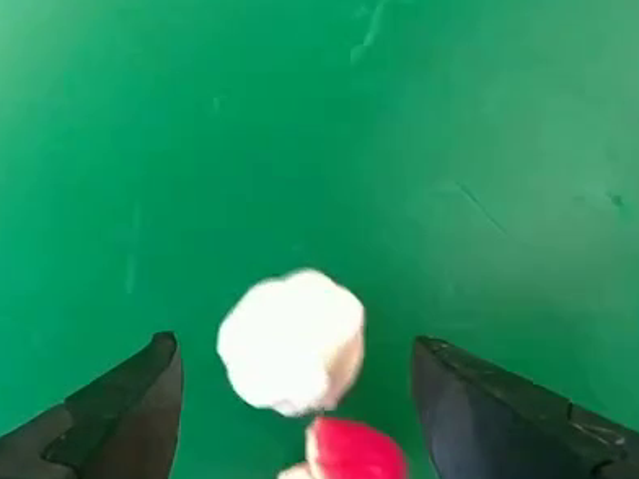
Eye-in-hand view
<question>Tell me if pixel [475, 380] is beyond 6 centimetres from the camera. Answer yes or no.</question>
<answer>yes</answer>
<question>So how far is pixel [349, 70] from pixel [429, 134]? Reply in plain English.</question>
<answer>Close to 2.9 centimetres.</answer>
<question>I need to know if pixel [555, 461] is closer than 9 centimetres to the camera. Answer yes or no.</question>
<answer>yes</answer>
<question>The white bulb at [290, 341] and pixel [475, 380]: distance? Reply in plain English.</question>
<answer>It comes to 6.4 centimetres.</answer>
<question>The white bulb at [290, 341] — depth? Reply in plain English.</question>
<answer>Around 14.1 centimetres.</answer>
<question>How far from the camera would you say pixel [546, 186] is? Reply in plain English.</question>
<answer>That's 15.1 centimetres.</answer>
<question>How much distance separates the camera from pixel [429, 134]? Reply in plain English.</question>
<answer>It's about 15.3 centimetres away.</answer>
